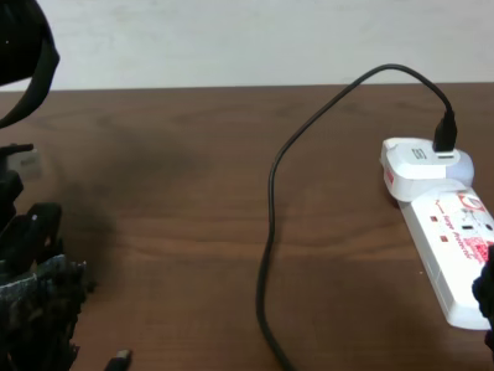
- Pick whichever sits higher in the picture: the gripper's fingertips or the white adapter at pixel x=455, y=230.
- the white adapter at pixel x=455, y=230
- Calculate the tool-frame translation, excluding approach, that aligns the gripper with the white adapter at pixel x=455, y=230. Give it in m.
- 0.136 m right, 0.110 m down
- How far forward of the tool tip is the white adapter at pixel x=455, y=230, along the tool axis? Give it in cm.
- about 17.5 cm
